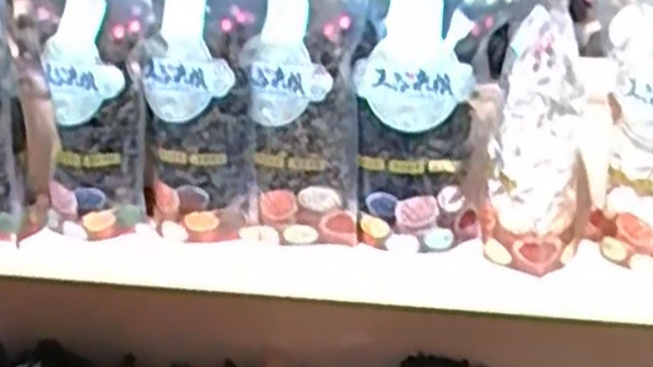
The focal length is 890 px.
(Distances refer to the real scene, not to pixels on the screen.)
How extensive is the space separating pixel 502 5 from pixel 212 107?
20.1cm

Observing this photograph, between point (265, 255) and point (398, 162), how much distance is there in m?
0.11

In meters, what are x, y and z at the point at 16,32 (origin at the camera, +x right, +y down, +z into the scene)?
(-0.236, -0.115, 0.661)

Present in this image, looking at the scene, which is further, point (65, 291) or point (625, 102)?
point (65, 291)

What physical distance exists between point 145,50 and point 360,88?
15.0 centimetres

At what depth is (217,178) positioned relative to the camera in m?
0.61

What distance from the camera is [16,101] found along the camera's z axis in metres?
0.60

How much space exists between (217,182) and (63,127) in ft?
0.37

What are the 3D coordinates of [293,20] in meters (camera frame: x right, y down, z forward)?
(-0.021, -0.108, 0.584)

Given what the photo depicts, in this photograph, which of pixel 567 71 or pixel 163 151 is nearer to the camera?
pixel 567 71

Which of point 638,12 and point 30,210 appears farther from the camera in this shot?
point 30,210

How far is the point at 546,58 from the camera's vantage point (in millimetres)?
527

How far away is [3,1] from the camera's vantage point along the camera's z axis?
0.60m

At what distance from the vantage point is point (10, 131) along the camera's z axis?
597mm

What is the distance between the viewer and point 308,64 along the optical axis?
0.57m

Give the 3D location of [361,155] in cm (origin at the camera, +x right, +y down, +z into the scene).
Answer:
(2.3, -1.9, 59.4)

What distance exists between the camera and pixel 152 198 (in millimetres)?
631

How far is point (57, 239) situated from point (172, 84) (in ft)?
0.47

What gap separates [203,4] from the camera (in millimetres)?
593

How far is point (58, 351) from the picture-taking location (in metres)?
0.78

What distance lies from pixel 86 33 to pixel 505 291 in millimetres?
332
